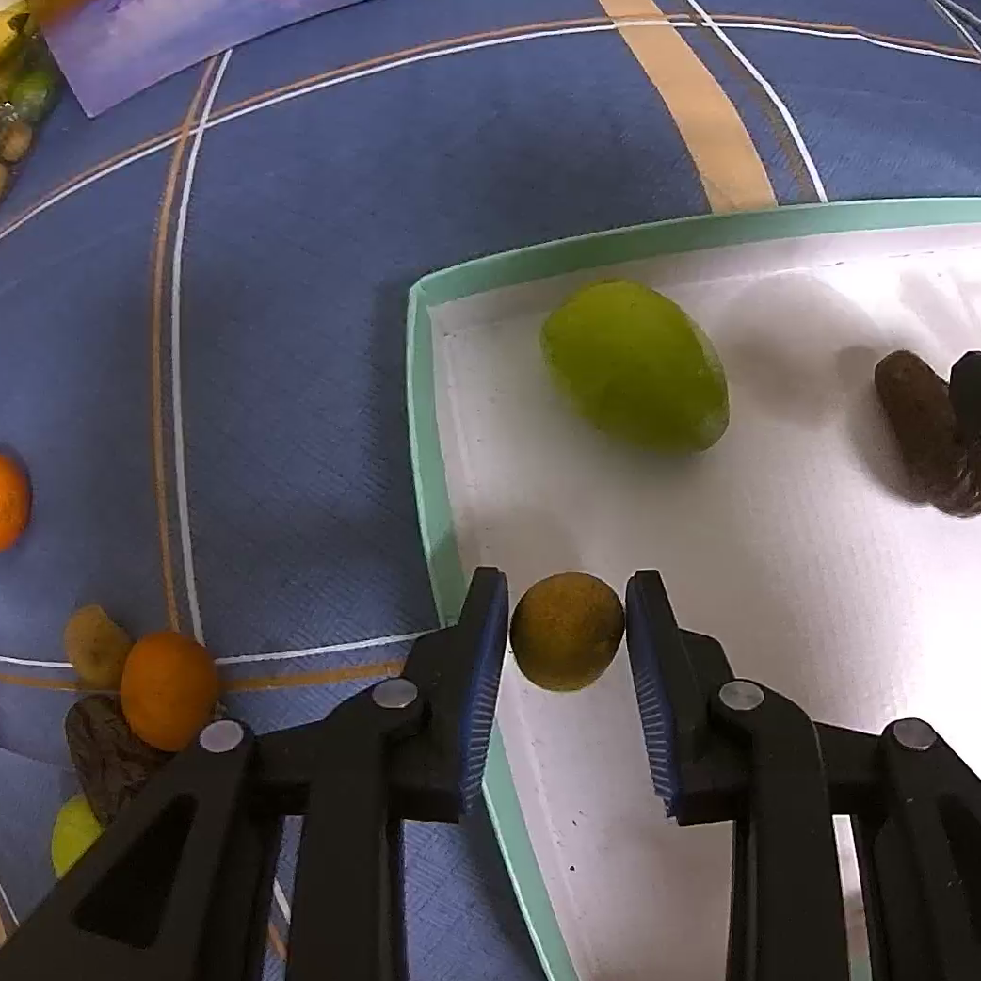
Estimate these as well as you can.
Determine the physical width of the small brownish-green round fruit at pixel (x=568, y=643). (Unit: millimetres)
Around 23 mm
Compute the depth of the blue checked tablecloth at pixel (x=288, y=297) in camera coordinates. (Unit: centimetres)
Around 17.6 cm
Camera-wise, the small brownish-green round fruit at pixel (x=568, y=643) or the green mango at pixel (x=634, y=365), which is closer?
The small brownish-green round fruit
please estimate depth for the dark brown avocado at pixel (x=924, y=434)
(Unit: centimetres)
Around 14.0 cm
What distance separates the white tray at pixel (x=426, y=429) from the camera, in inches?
Around 5.4 in
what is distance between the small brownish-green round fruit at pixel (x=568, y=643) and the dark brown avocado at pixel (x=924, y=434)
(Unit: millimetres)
Around 113 mm
